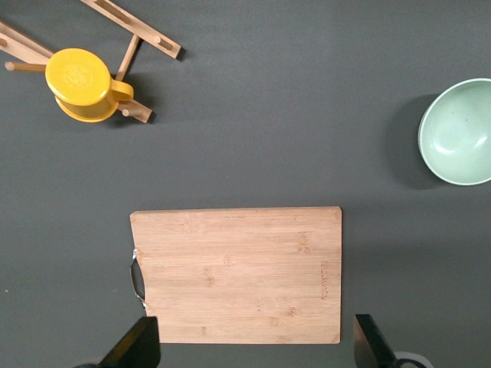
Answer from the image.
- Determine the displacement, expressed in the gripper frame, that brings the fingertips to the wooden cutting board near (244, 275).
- left 0.046 meters / down 0.076 meters / forward 0.374 meters
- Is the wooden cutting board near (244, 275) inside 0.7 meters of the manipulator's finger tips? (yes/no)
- yes
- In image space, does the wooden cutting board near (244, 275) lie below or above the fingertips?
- above
